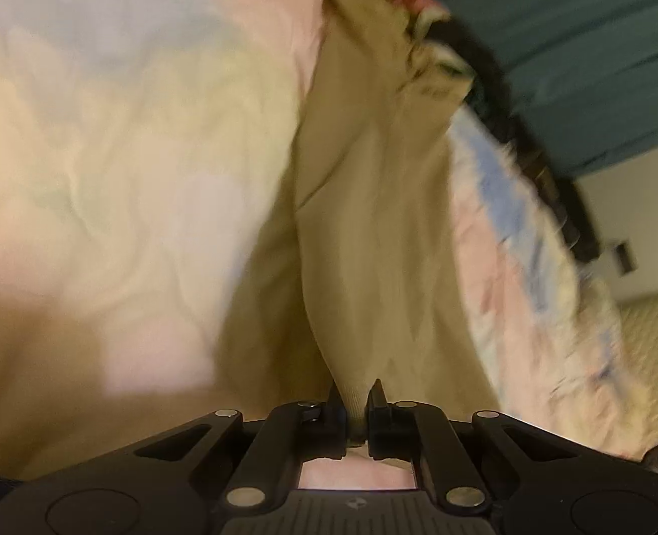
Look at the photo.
How far away does the point at (149,154) sit from the point where this was shot (centimeters)? Roughly 24.0 centimetres.
How far is the point at (566,62) from where the picture was taken (centimeters)? Roughly 126.1 centimetres.
how far away is the point at (494,247) from the camera in this shot
Report lengths in centimeters. Roughly 65.8 centimetres.
Any idea how far the point at (305,129) is from the point at (494,247) (centimeters)? Roughly 46.7 centimetres.
What depth would a depth sensor at the camera report for the point at (591,208) (centimeters)? Roughly 172.4 centimetres.
How far does the camera sit from the point at (488,67) (centimeters)? Roughly 110.8 centimetres.
